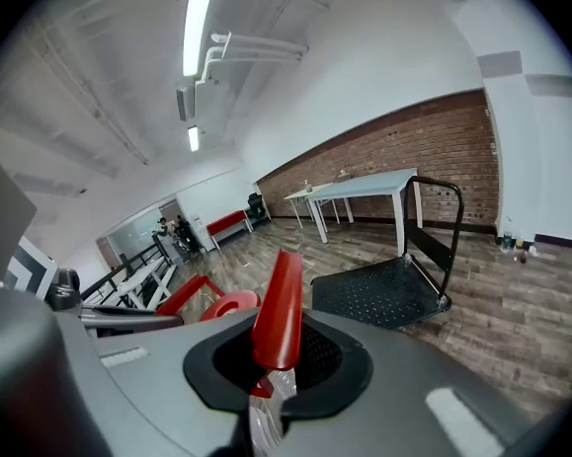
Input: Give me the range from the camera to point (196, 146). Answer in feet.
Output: Around 10.6 feet
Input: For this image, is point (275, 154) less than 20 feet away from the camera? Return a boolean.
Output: True
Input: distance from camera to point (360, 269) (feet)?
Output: Around 3.8 feet
